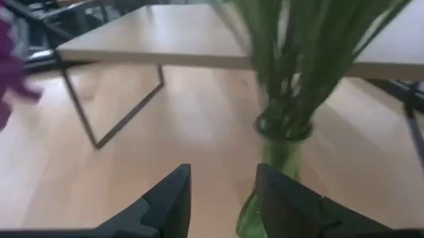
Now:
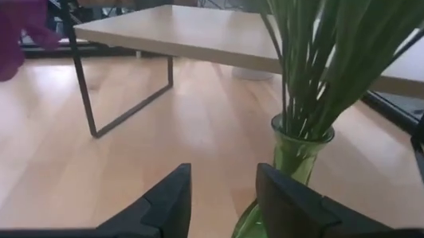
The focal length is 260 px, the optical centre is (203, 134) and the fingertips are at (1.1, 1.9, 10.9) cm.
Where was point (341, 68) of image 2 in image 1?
[309, 69]
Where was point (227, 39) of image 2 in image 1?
[212, 40]
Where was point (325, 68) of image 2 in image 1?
[296, 68]
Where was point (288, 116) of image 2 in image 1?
[269, 117]
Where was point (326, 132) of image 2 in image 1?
[306, 127]
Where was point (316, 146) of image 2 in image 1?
[299, 141]
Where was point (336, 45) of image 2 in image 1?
[301, 50]
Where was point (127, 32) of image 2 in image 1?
[112, 45]
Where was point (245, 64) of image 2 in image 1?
[232, 65]
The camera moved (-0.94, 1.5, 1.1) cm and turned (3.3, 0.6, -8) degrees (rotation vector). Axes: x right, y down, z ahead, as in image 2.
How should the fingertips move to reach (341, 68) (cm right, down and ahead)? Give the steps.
In image 1: (309, 69)
Lens distortion: small
With the camera's turn undone = (309, 69) rotated by (-3.3, -0.6, 8) degrees = (312, 100)
Disparity in y = 100 - 68 = 32 px
Pixels from centre = 100 - 134 = -34 px
Depth = (focal length · move down - pixels from centre · move ahead) / disparity = (260 · 1.5 - (-34) · 1.1) / 32 = (390 - (-37.4)) / 32 = 427.4 / 32 = 13.4 cm
Right of the camera = (x - centre x) · depth / focal length = (341 - 203) · 13.4 / 260 = 7.1 cm
Down from the camera = (y - centre y) · depth / focal length = (68 - 134) · 13.4 / 260 = -3.4 cm
Offset = (right, down, depth) - fingertips = (7.1, -3.4, 13.4) - (1.1, 1.9, 10.9) = (6.0, -5.3, 2.5) cm
Is that point where the fingertips would close? no
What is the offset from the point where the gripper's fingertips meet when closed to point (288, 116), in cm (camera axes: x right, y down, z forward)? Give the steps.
In image 1: (269, 117)
Lens distortion: small
With the camera's turn undone = (269, 117) rotated by (-3.3, -0.6, 8) degrees = (267, 141)
Disparity in y = 141 - 116 = 25 px
Pixels from centre = 141 - 134 = 7 px
Depth = (focal length · move down - pixels from centre · move ahead) / disparity = (260 · 1.5 - 7 · 1.1) / 25 = (390 - 7.7) / 25 = 382.3 / 25 = 15.3 cm
Right of the camera = (x - centre x) · depth / focal length = (288 - 203) · 15.3 / 260 = 5.0 cm
Down from the camera = (y - centre y) · depth / focal length = (116 - 134) · 15.3 / 260 = -1.1 cm
Offset = (right, down, depth) - fingertips = (5.0, -1.1, 15.3) - (1.1, 1.9, 10.9) = (3.9, -3.0, 4.4) cm
Is that point where the fingertips would close? no
